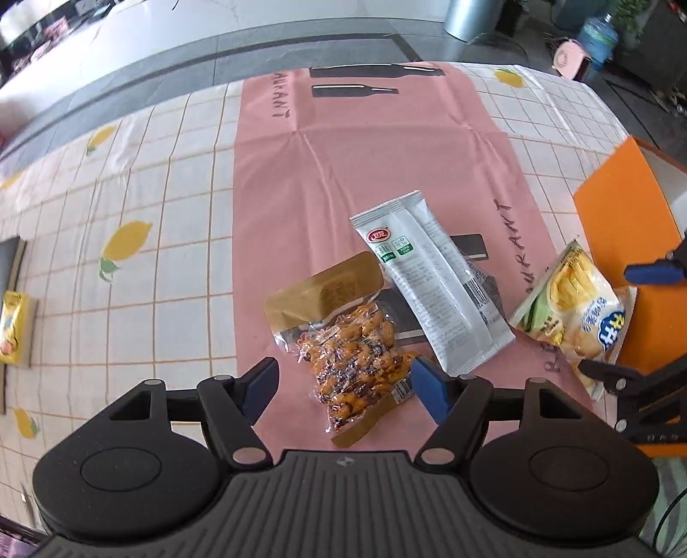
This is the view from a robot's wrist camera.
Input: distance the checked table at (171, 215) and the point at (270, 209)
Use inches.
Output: 3.7 in.
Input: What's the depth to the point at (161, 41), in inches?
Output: 37.5 in.
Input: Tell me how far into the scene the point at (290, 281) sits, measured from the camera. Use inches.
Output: 9.5 in.
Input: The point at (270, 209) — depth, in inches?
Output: 10.3 in.
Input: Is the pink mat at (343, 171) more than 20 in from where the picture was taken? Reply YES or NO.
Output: NO.
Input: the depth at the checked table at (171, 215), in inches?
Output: 10.1 in.
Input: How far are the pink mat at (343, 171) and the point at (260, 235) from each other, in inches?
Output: 3.8 in.
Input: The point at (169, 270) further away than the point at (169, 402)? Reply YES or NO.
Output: YES.
